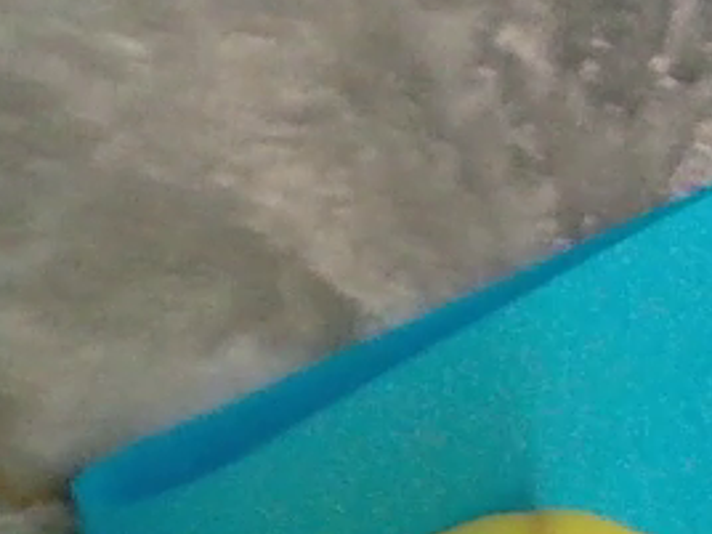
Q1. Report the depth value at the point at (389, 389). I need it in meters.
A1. 0.079 meters

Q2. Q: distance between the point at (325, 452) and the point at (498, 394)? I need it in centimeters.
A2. 1.6 centimeters

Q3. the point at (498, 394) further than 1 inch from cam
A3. Yes

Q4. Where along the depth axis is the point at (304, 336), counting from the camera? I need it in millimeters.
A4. 74 millimeters

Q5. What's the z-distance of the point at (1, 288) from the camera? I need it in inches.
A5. 2.4 inches

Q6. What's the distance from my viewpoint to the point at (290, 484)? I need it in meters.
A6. 0.076 meters

